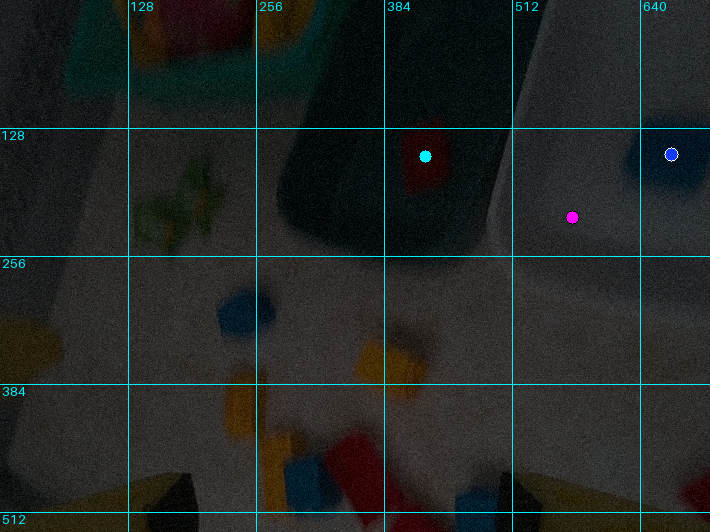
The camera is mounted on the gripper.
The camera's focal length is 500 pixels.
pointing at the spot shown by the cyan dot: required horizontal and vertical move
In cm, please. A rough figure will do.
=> Lining the jaws up with the spot shown by the cyan dot requires a translation of 6 cm right and 1 cm up.
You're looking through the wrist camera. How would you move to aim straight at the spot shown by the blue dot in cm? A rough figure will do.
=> Along its own axes, the gripper should go toward the spot shown by the blue dot by 19 cm right and 3 cm up.
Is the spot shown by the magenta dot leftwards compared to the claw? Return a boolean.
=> False
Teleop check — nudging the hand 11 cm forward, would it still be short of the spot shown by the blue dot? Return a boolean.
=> True
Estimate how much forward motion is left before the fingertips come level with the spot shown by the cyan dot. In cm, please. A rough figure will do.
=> The approach depth from the fingertips to the spot shown by the cyan dot is about 33 cm.
